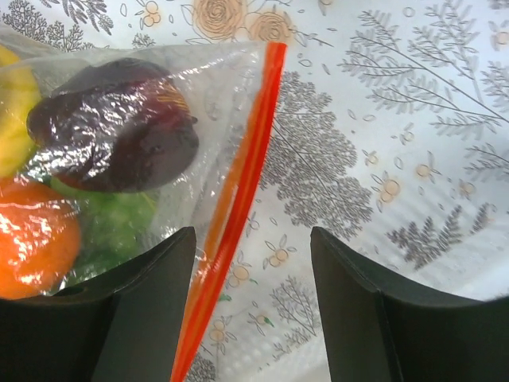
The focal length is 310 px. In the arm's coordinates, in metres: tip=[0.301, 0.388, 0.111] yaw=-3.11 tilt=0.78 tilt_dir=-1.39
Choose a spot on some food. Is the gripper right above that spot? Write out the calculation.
Food: at (40, 226)
Spot straight below the gripper: (271, 206)
Offset right in the image ≈ -0.124 m
Offset up in the image ≈ -0.002 m
Image right, in the arm's axes = (cos(yaw), sin(yaw)) = (cos(-3.11), sin(-3.11)) = (-1.000, -0.032)
Image up, in the arm's axes = (-sin(yaw), cos(yaw)) = (0.032, -1.000)
Move = offset right * image right + offset up * image up = -0.124 * (-1.000, -0.032) + (-0.002) * (0.032, -1.000) = (0.124, 0.006) m
Goal = tip + move = (0.301, 0.388) + (0.124, 0.006) = (0.425, 0.394) m
Length of the move = sqrt(0.124^2 + 0.006^2) = 0.124 m
Lined up (within 0.02 m)? 0.124 >= 0.02, so no
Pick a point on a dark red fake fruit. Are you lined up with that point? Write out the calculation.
Dark red fake fruit: at (119, 118)
Spot straight below the gripper: (271, 206)
Offset right in the image ≈ -0.079 m
Offset up in the image ≈ 0.059 m
Image right, in the arm's axes = (cos(yaw), sin(yaw)) = (cos(-3.11), sin(-3.11)) = (-1.000, -0.032)
Image up, in the arm's axes = (-sin(yaw), cos(yaw)) = (0.032, -1.000)
Move = offset right * image right + offset up * image up = -0.079 * (-1.000, -0.032) + 0.059 * (0.032, -1.000) = (0.081, -0.056) m
Goal = tip + move = (0.301, 0.388) + (0.081, -0.056) = (0.382, 0.332) m
Length of the move = sqrt(0.081^2 + (-0.056)^2) = 0.098 m
Lined up (within 0.02 m)? 0.098 >= 0.02, so no
